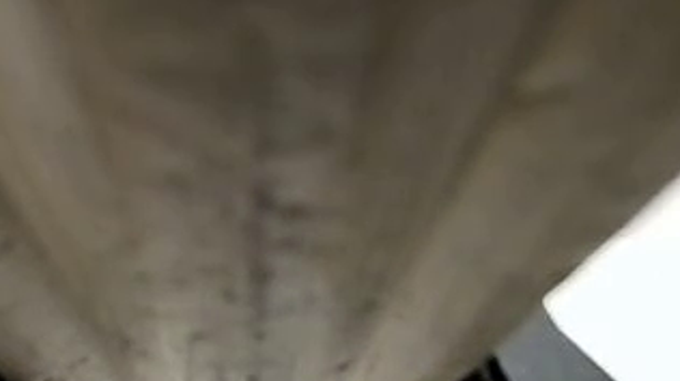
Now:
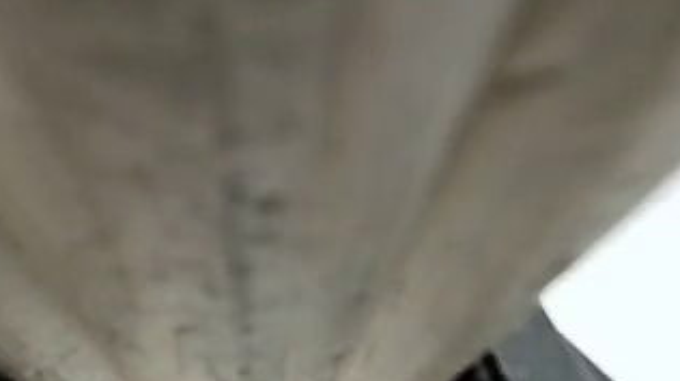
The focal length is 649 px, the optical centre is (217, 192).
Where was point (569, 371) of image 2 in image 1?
on the gripper
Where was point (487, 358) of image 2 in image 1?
on the gripper
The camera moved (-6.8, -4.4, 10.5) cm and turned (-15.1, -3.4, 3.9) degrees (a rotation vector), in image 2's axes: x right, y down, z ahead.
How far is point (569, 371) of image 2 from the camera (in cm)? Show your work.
Same point in image 1: it moves with the camera, so can't triangulate
Estimated depth ≈ 6.3 cm
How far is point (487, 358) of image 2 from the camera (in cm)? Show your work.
Same point in image 1: it moves with the camera, so can't triangulate
Estimated depth ≈ 6.5 cm
